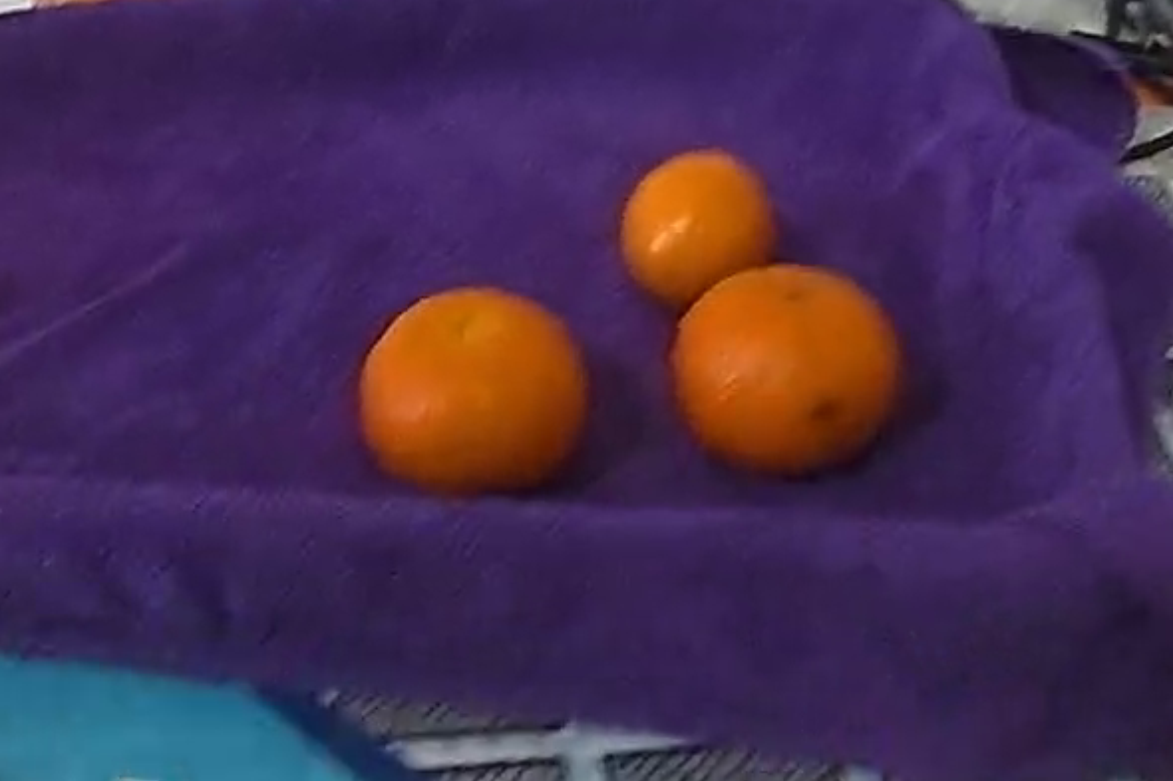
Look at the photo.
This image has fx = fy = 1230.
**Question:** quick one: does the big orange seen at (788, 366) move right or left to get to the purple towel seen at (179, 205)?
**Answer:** left

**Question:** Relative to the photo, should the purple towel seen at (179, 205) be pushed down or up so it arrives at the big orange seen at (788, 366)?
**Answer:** down

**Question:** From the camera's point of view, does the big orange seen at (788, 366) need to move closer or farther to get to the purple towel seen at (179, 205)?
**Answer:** farther

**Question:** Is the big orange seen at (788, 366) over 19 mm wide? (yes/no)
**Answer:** yes

